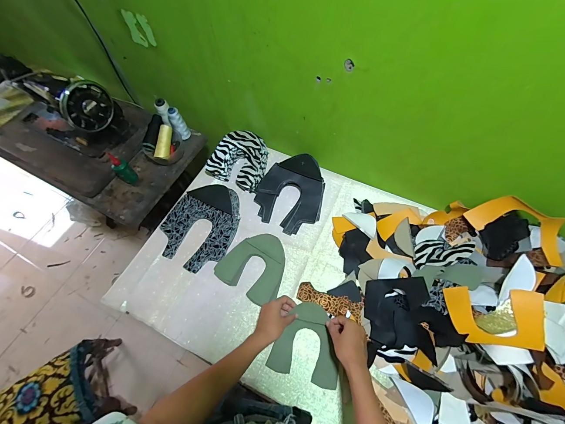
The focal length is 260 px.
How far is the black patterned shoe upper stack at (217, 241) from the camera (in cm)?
70.7
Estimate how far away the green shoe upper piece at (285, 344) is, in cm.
57.7
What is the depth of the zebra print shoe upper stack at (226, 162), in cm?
78.6
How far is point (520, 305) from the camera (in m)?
0.499
